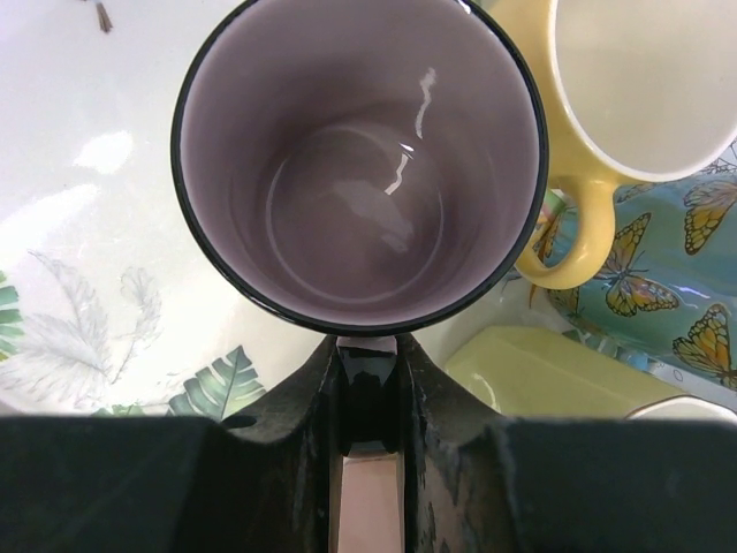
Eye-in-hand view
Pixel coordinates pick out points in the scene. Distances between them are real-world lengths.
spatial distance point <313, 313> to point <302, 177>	6.7 centimeters
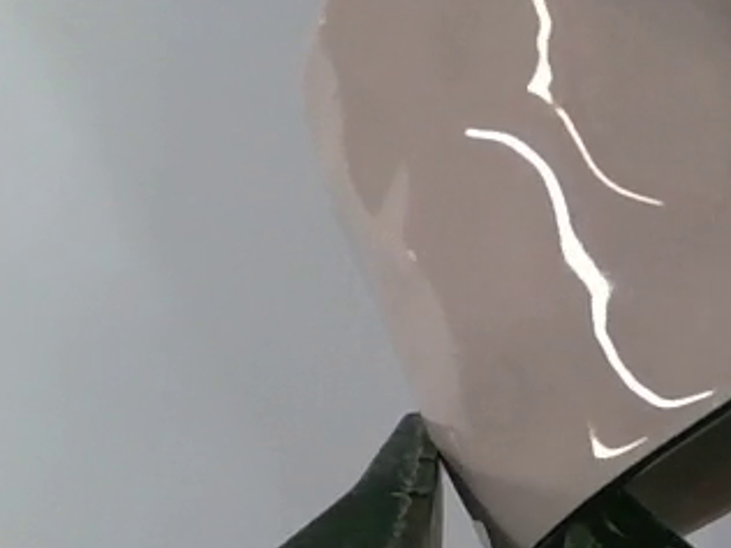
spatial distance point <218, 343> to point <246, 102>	14.4 centimeters
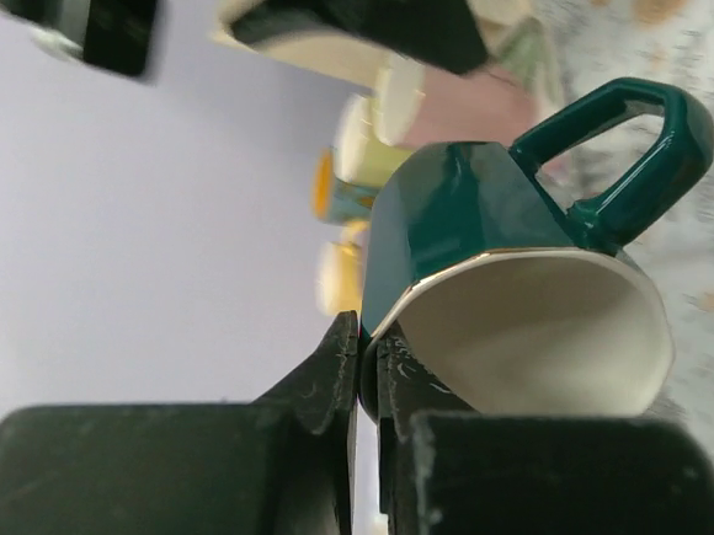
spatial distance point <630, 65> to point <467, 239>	27.9 centimeters
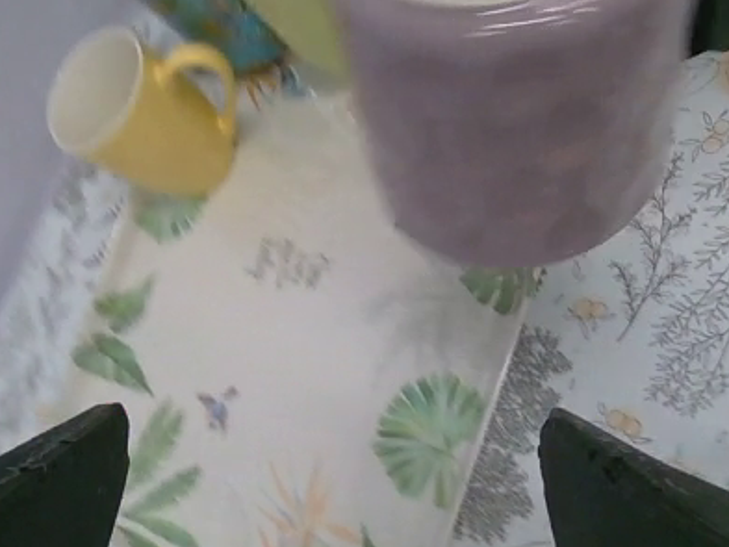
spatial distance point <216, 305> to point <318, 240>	8.4 centimeters
